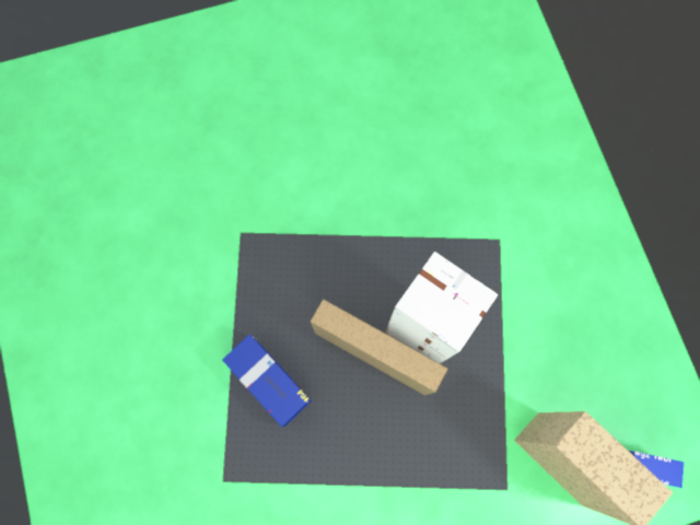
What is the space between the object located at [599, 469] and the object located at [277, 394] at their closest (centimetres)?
27.9 centimetres
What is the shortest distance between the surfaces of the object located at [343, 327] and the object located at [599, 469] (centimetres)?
13.3 centimetres
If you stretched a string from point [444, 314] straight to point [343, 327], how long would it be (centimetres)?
16.1 centimetres
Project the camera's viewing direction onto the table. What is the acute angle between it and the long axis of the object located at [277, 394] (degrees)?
43°
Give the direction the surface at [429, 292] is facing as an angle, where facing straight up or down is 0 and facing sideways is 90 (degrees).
0°
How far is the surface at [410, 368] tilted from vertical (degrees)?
89°
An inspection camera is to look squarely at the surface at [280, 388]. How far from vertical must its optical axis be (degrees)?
0°
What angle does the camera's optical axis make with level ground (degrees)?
76°
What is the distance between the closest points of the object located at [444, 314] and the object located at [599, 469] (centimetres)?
14.5 centimetres
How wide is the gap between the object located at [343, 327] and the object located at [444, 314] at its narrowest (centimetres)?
0.5 centimetres
